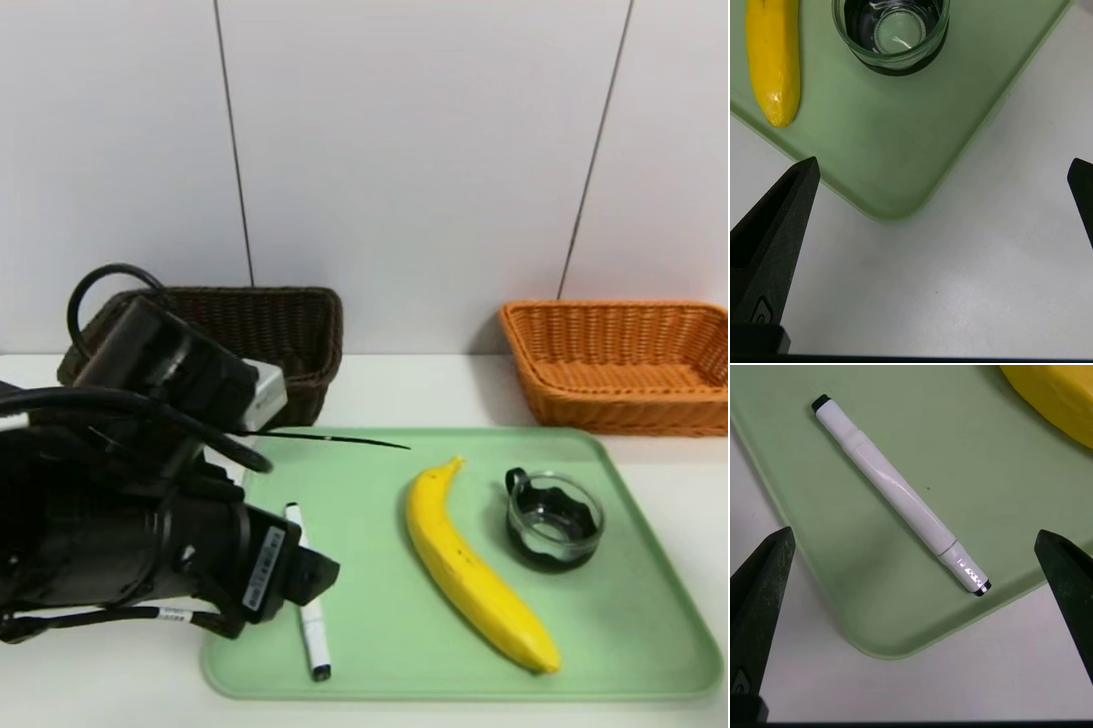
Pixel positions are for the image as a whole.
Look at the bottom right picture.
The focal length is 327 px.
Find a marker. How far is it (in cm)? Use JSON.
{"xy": [897, 489], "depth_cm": 19.5}
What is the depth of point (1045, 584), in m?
0.212
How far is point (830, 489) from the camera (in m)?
0.204
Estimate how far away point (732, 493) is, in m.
0.201
